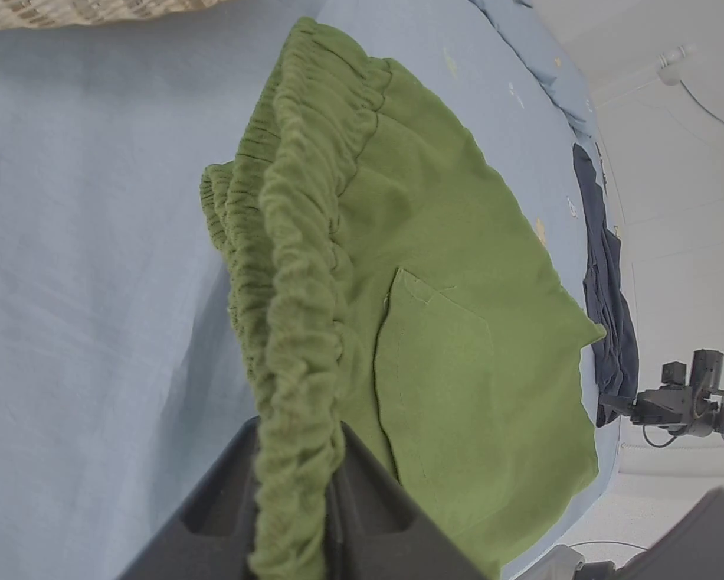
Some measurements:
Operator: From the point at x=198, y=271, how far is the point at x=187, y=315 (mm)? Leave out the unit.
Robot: 19
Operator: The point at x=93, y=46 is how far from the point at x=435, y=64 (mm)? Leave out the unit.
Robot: 302
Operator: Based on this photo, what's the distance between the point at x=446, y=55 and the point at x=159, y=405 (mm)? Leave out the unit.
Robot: 410
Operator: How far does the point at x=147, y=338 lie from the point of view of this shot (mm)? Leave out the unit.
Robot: 99
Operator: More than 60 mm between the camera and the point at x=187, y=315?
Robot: yes
